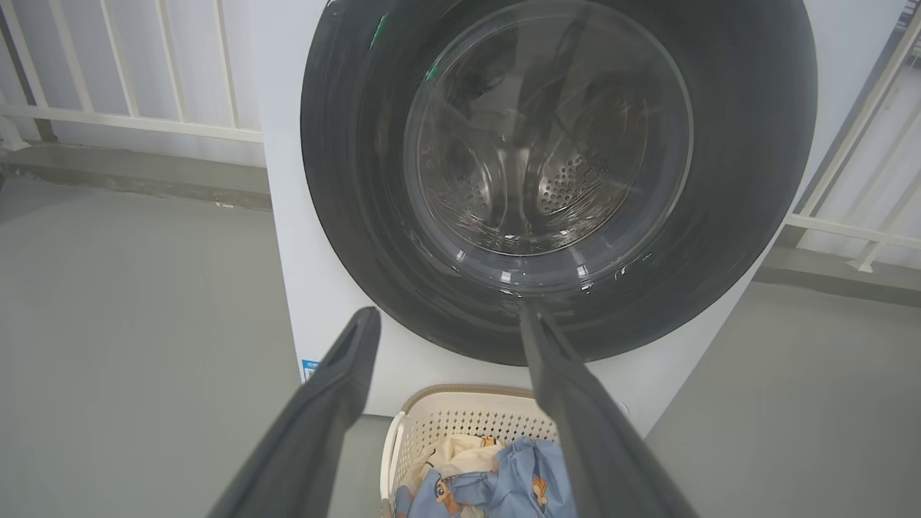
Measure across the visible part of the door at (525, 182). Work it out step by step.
Actual span ≈ 46.2 cm
Edge pixels: (309, 182), (799, 182)
Span in pixels = 799 - 309 = 490 px
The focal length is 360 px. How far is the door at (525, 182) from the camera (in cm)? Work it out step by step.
Depth = focal length · actual span / span in pixels = 360 · 46.2 / 490 = 33.9 cm
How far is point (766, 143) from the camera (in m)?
0.309
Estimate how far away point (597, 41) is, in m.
0.323
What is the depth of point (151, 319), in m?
0.732
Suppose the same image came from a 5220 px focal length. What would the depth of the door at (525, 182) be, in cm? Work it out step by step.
Depth = focal length · actual span / span in pixels = 5220 · 46.2 / 490 = 492.2 cm
